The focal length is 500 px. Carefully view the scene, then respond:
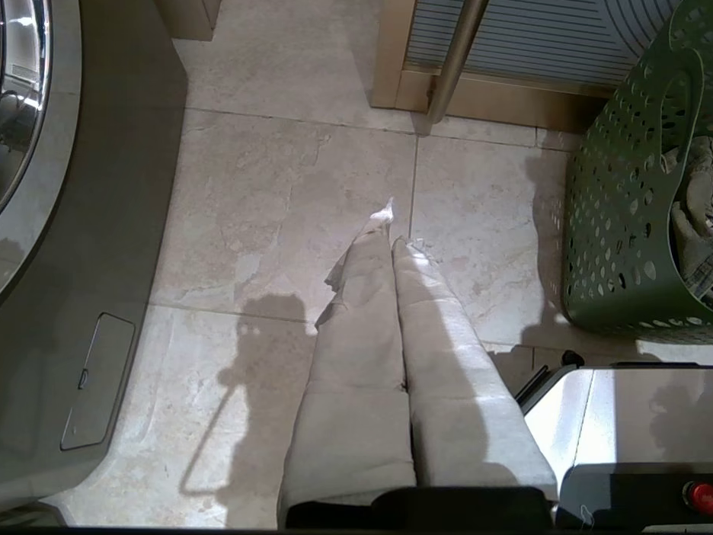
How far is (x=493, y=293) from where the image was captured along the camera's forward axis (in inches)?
32.87

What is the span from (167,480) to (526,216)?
73.8 cm

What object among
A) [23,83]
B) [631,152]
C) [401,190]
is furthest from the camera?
[401,190]

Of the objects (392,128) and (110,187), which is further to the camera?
(392,128)

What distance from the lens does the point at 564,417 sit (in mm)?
511

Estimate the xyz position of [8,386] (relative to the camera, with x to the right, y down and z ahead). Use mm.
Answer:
(-356, 122, 492)

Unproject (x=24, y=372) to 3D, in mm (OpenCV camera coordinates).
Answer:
(-354, 112, 515)

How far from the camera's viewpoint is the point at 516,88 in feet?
2.663

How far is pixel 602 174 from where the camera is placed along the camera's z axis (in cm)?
69.9

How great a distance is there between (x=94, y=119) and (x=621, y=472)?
689 mm

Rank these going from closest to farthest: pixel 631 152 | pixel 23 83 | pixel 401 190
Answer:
pixel 23 83 < pixel 631 152 < pixel 401 190

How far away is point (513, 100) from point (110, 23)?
2.025ft

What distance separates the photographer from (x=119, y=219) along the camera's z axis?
675mm

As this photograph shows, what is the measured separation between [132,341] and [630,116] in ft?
2.593

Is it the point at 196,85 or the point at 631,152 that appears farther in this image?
the point at 196,85

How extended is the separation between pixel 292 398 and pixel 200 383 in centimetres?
15.3

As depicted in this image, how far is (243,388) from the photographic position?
2.608 ft

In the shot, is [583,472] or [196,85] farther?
[196,85]

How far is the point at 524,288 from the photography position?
32.97 inches

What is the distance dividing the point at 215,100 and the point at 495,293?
2.019 ft

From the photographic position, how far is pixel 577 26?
2.190ft

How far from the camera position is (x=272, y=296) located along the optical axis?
32.81 inches

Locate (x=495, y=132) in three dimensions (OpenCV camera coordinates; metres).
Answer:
(0.253, -0.247, 0.910)
